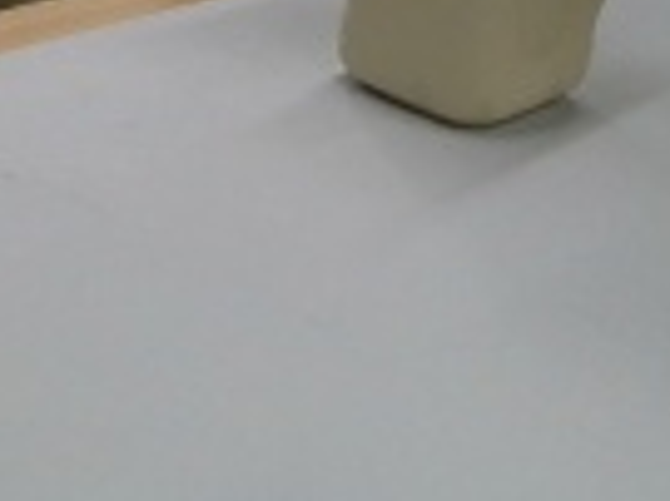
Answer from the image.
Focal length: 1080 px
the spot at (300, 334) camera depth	301 millimetres.
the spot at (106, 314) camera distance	297 millimetres.
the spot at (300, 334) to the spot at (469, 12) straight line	160 millimetres.
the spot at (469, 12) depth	403 millimetres.
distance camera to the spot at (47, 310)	295 millimetres.
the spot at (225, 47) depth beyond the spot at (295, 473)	229 millimetres.
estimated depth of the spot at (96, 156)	379 millimetres.
